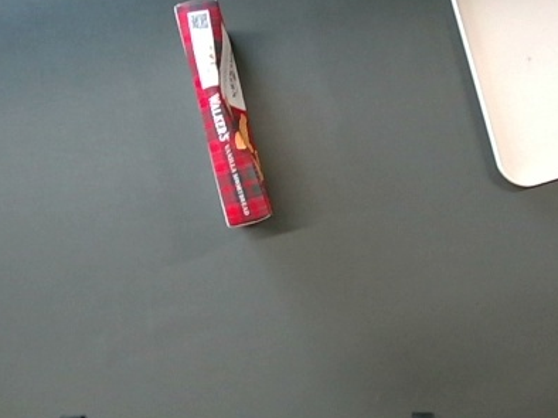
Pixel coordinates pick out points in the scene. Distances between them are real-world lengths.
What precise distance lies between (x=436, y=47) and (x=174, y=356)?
455mm

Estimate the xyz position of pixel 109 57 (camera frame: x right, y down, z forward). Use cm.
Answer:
(-18.9, -16.8, 62.5)

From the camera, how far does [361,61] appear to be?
0.618m

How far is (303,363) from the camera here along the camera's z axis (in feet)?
2.028

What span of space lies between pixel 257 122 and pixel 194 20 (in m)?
0.138

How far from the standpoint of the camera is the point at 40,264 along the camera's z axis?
0.625m

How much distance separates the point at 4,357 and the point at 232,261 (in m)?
0.287

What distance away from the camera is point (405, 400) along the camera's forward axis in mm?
615

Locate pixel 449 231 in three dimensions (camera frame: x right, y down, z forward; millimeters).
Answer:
(192, 26, 615)

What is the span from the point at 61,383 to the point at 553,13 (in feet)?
2.271

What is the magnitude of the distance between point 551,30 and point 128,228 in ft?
1.707

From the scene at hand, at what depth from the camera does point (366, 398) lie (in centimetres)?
61.6

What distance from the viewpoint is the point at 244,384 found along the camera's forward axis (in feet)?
2.033

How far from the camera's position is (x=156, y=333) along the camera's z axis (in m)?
0.622

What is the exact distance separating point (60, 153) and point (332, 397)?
0.414 m

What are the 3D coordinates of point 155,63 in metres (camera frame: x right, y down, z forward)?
(-0.138, -0.162, 0.624)

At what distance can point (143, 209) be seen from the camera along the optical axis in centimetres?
62.3

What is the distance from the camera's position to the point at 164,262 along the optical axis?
62.2 centimetres
